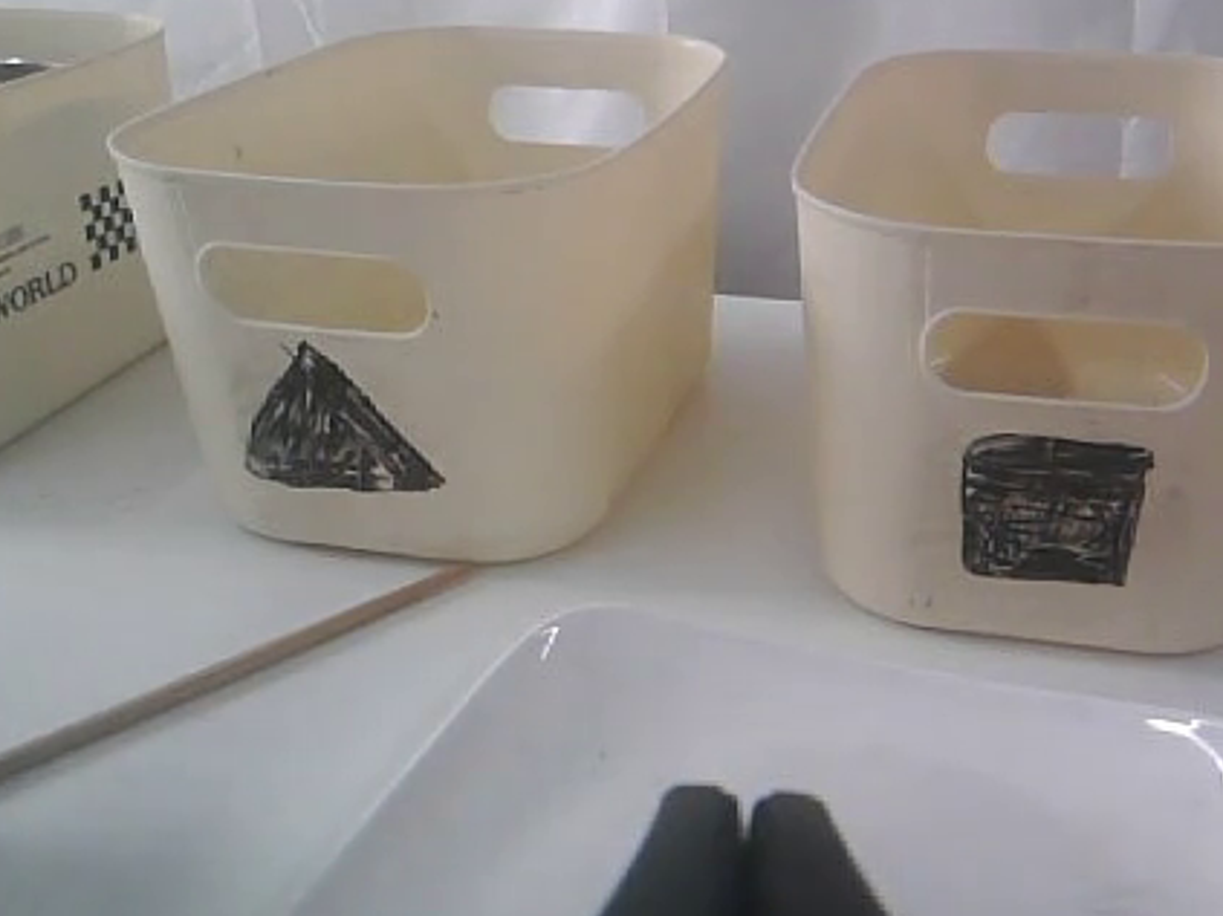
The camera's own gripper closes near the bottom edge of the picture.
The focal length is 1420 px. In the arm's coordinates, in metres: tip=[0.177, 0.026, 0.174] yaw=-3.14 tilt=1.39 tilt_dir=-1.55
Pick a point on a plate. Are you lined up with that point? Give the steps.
Plate: at (978, 882)
Where the gripper would land, going straight down: below the picture
Offset right in the picture ≈ 0.052 m
Offset up in the picture ≈ 0.178 m
Picture right, in the arm's axes = (cos(yaw), sin(yaw)) = (cos(-3.14), sin(-3.14)) = (-1.000, -0.002)
Picture up, in the arm's axes = (-sin(yaw), cos(yaw)) = (0.002, -1.000)
Move = offset right × picture right + offset up × picture up = 0.052 × (-1.000, -0.002) + 0.178 × (0.002, -1.000) = (-0.052, -0.178) m
New position = tip + move = (0.177, 0.026) + (-0.052, -0.178) = (0.125, -0.152) m
Distance to move = √((-0.052)² + (-0.178)²) = 0.185 m
Lined up (within 0.02 m)? 0.185 ≥ 0.02, so no
